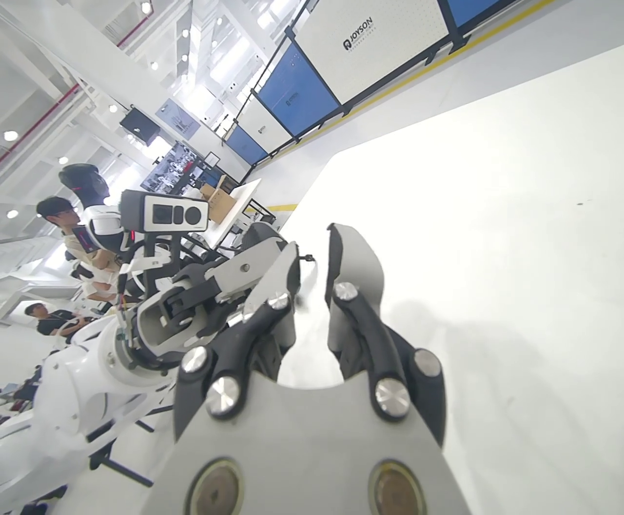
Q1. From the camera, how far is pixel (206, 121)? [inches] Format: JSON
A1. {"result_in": 191.8}

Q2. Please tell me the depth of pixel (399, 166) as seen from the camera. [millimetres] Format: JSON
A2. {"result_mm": 416}

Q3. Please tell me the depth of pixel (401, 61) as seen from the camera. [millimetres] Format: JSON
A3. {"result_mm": 2086}

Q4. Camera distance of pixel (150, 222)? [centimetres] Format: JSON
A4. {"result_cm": 22.0}

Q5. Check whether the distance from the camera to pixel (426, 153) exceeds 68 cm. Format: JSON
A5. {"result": false}

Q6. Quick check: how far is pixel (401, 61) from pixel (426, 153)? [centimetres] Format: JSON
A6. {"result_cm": 241.4}

